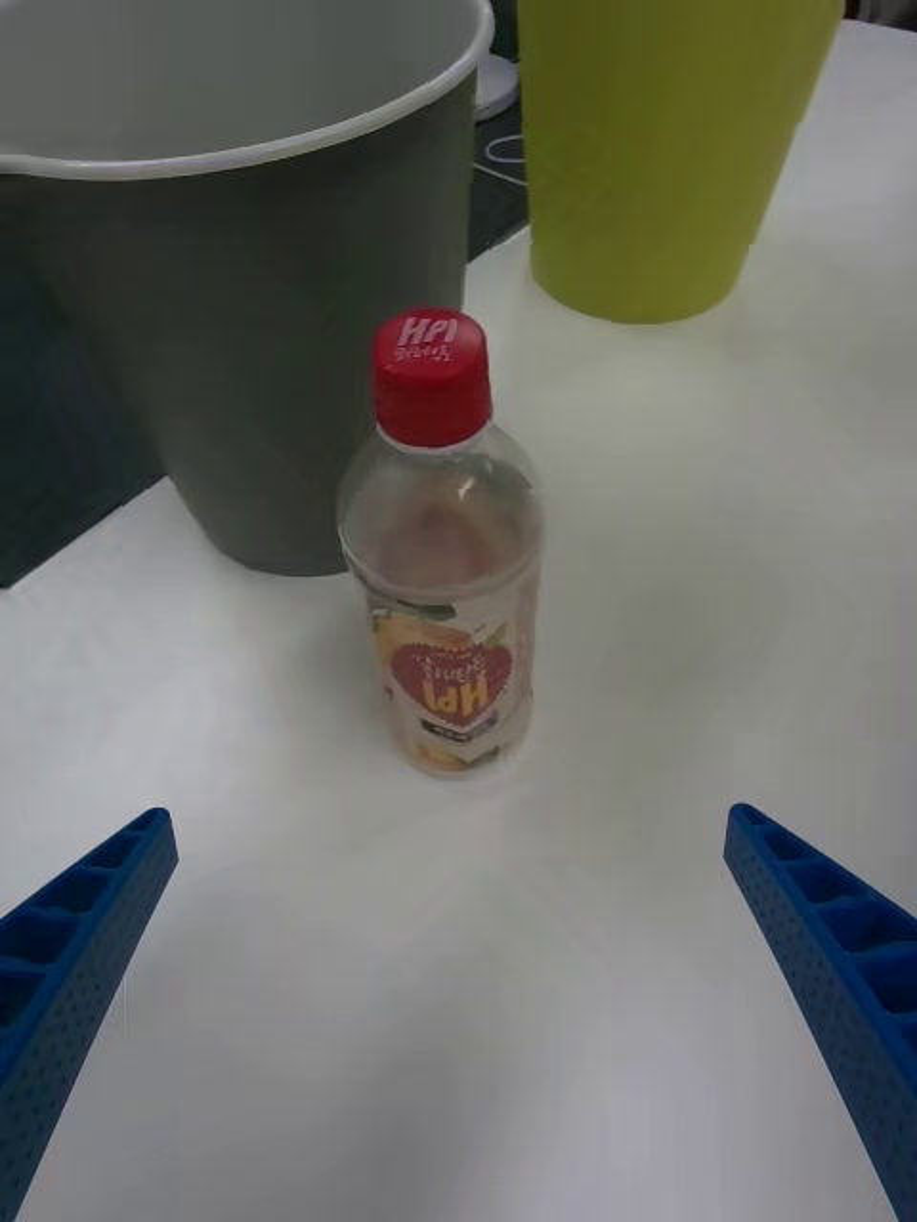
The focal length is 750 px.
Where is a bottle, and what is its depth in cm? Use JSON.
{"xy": [444, 531], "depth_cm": 21.4}
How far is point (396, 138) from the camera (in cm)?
23.7
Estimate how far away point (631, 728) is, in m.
0.353
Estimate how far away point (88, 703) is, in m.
0.376
